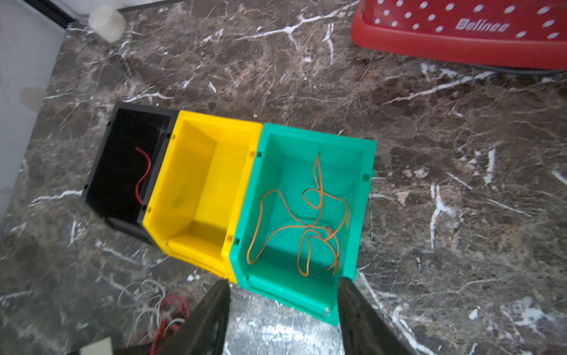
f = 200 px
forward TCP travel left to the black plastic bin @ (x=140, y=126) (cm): 26.3
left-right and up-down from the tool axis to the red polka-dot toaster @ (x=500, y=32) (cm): 22.5 right, 12.0 up
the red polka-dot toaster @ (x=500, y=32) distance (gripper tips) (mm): 315
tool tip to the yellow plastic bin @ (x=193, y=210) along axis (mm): 189
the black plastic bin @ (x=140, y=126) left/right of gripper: left
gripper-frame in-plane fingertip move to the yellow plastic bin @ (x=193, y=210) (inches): 5.5 left, 3.6 down
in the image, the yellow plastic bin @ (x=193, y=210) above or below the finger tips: above
